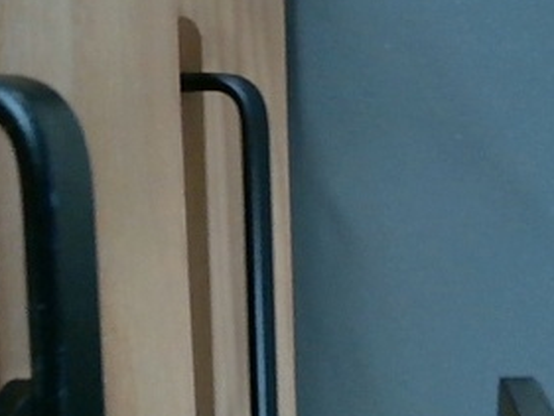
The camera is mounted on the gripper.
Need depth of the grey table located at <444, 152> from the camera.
378 mm.
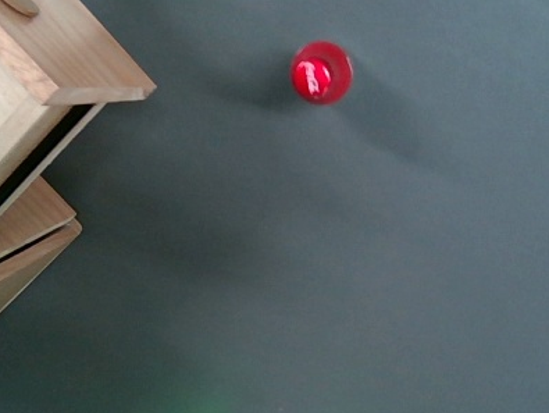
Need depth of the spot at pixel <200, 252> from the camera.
641 mm.
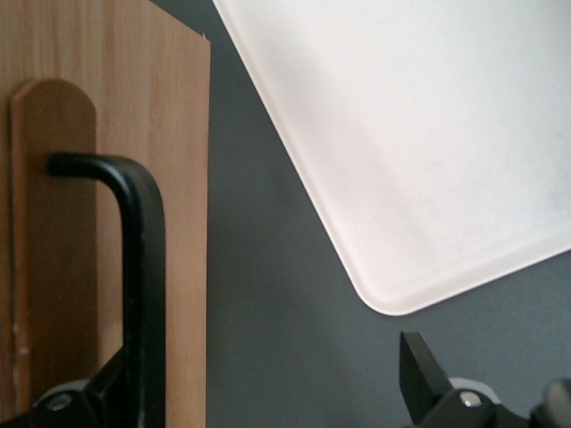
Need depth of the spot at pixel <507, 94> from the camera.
313 mm.
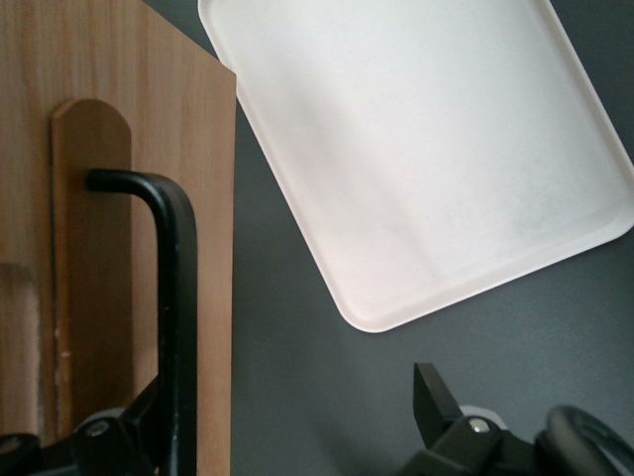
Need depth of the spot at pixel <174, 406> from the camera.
114 mm.
